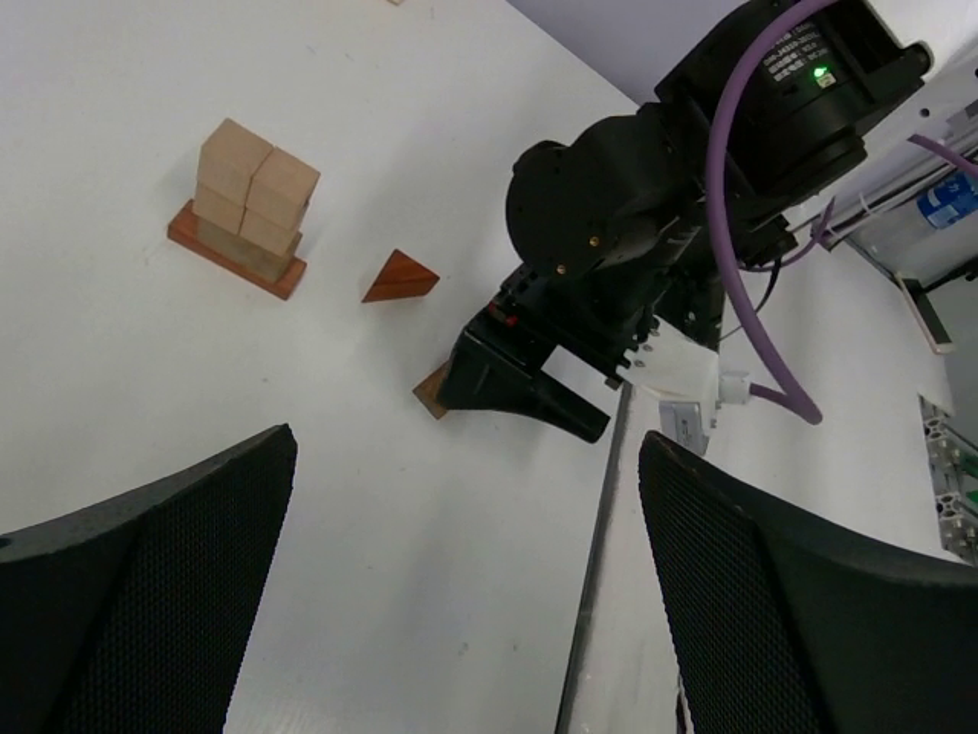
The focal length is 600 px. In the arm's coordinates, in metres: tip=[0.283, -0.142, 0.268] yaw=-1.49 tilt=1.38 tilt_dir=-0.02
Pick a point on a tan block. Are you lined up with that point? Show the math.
Tan block: pixel (233, 153)
Spot straight below the gripper: (276, 574)
Offset right in the picture ≈ -0.078 m
Offset up in the picture ≈ 0.208 m
Picture right, in the arm's axes = (cos(yaw), sin(yaw)) = (cos(-1.49), sin(-1.49)) = (0.081, -0.997)
Picture up, in the arm's axes = (-sin(yaw), cos(yaw)) = (0.997, 0.081)
Move = offset right × picture right + offset up × picture up = -0.078 × (0.081, -0.997) + 0.208 × (0.997, 0.081) = (0.201, 0.095) m
New position = tip + move = (0.283, -0.142) + (0.201, 0.095) = (0.484, -0.047) m
Distance to move = √(0.201² + 0.095²) = 0.222 m
Lined up (within 0.02 m)? 0.222 ≥ 0.02, so no
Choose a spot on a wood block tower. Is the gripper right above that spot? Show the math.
Wood block tower: pixel (242, 217)
Spot straight below the gripper: (276, 574)
Offset right in the picture ≈ -0.066 m
Offset up in the picture ≈ 0.197 m
Picture right, in the arm's axes = (cos(yaw), sin(yaw)) = (cos(-1.49), sin(-1.49)) = (0.081, -0.997)
Picture up, in the arm's axes = (-sin(yaw), cos(yaw)) = (0.997, 0.081)
Move = offset right × picture right + offset up × picture up = -0.066 × (0.081, -0.997) + 0.197 × (0.997, 0.081) = (0.191, 0.082) m
New position = tip + move = (0.283, -0.142) + (0.191, 0.082) = (0.474, -0.060) m
Distance to move = √(0.191² + 0.082²) = 0.208 m
Lined up (within 0.02 m)? 0.208 ≥ 0.02, so no
